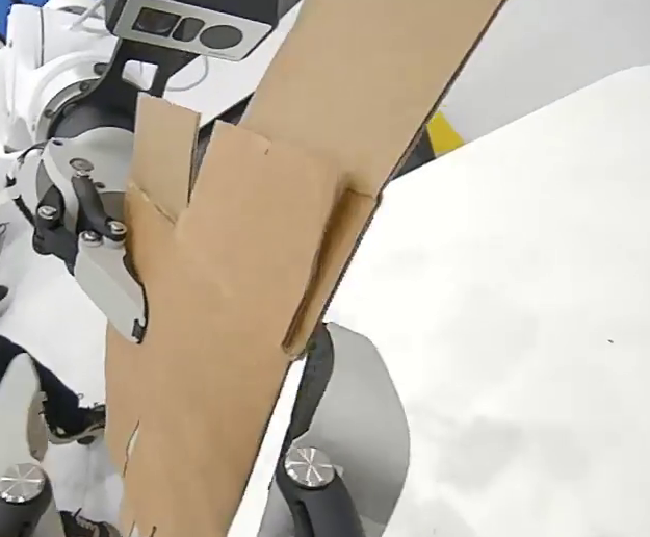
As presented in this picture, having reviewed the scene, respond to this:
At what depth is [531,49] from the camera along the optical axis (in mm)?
1761

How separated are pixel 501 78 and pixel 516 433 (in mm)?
1542

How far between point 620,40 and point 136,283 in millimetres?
1784

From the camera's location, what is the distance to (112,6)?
188mm

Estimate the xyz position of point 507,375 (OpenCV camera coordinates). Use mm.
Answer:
(143, 86, 441)

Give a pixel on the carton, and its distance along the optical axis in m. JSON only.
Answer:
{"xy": [208, 318], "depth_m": 0.150}

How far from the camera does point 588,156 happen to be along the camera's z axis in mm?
547

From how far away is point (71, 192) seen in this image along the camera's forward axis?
0.218m

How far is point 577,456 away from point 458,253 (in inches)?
8.58

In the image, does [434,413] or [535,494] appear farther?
[434,413]

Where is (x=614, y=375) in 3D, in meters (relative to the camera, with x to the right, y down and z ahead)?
(0.209, 0.078, 0.413)

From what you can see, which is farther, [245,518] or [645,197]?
[645,197]

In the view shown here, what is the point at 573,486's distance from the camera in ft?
1.218

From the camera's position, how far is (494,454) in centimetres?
40.3

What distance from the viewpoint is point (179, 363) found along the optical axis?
0.165 metres

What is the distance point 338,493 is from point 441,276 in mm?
457

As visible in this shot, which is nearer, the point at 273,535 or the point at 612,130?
the point at 273,535

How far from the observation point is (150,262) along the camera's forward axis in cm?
18.8
